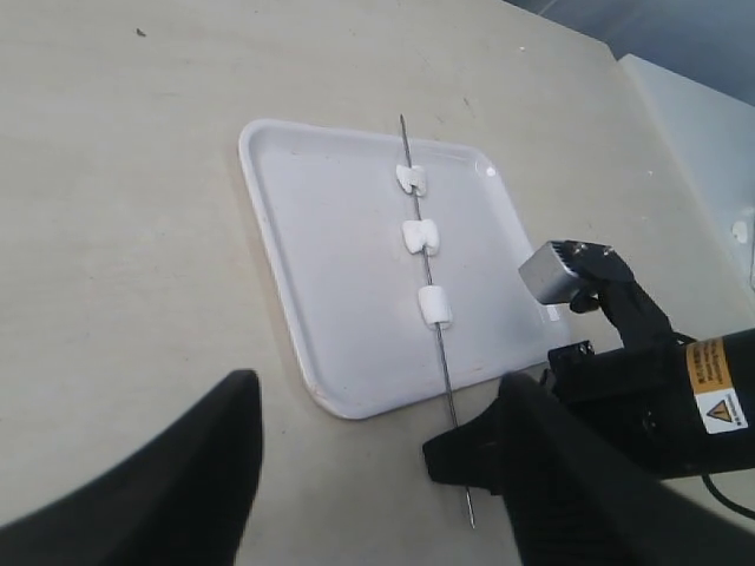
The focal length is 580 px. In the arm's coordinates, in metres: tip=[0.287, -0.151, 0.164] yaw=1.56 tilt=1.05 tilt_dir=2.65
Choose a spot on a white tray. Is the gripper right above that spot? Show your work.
White tray: at (332, 205)
Going straight down, the gripper lands at: (115, 500)
Gap right in the picture ≈ 0.098 m
Gap up in the picture ≈ 0.188 m
Picture right, in the arm's axes = (cos(yaw), sin(yaw)) = (cos(1.56), sin(1.56)) = (0.011, 1.000)
Picture up, in the arm's axes = (-sin(yaw), cos(yaw)) = (-1.000, 0.011)
Move = gap right × picture right + gap up × picture up = 0.098 × (0.011, 1.000) + 0.188 × (-1.000, 0.011) = (-0.187, 0.100) m
Target = tip + move = (0.287, -0.151) + (-0.187, 0.100) = (0.100, -0.051) m
Length of the move = √((-0.187)² + 0.100²) = 0.212 m
Lined up (within 0.02 m)? 0.212 ≥ 0.02, so no
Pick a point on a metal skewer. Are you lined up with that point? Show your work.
Metal skewer: at (415, 197)
Going straight down, the gripper lands at: (115, 500)
Gap right in the picture ≈ 0.173 m
Gap up in the picture ≈ 0.228 m
Picture right, in the arm's axes = (cos(yaw), sin(yaw)) = (cos(1.56), sin(1.56)) = (0.011, 1.000)
Picture up, in the arm's axes = (-sin(yaw), cos(yaw)) = (-1.000, 0.011)
Move = gap right × picture right + gap up × picture up = 0.173 × (0.011, 1.000) + 0.228 × (-1.000, 0.011) = (-0.226, 0.176) m
Target = tip + move = (0.287, -0.151) + (-0.226, 0.176) = (0.061, 0.025) m
Length of the move = √((-0.226)² + 0.176²) = 0.286 m
Lined up (within 0.02 m)? 0.286 ≥ 0.02, so no
